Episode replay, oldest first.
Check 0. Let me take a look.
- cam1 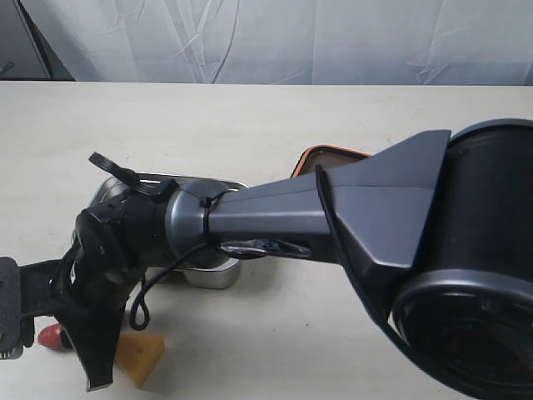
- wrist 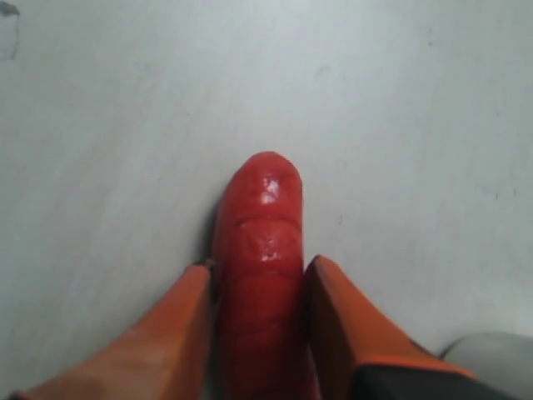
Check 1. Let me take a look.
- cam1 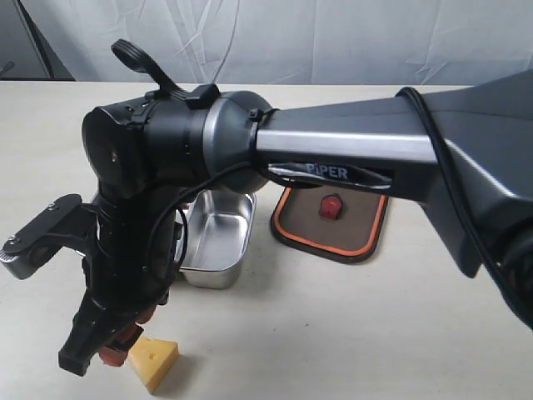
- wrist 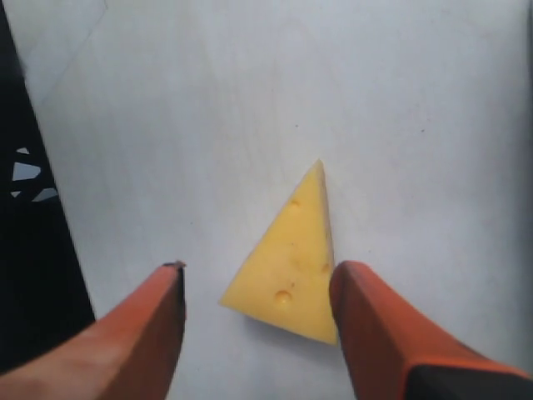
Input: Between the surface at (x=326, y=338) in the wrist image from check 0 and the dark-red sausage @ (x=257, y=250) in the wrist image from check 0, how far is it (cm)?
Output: 2.6 cm.
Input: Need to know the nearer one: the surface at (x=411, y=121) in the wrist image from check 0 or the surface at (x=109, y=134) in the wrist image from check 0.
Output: The surface at (x=109, y=134) in the wrist image from check 0.
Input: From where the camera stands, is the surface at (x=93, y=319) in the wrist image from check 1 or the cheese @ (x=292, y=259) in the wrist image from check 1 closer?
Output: The cheese @ (x=292, y=259) in the wrist image from check 1.
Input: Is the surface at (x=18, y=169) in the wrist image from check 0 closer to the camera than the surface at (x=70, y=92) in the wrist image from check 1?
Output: Yep.
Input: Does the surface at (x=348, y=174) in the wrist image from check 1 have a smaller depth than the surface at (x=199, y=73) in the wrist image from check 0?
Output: Nope.
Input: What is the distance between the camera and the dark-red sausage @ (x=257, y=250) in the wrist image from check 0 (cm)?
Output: 10.5 cm.
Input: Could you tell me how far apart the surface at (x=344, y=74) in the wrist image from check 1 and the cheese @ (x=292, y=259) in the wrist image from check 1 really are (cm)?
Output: 8.1 cm.
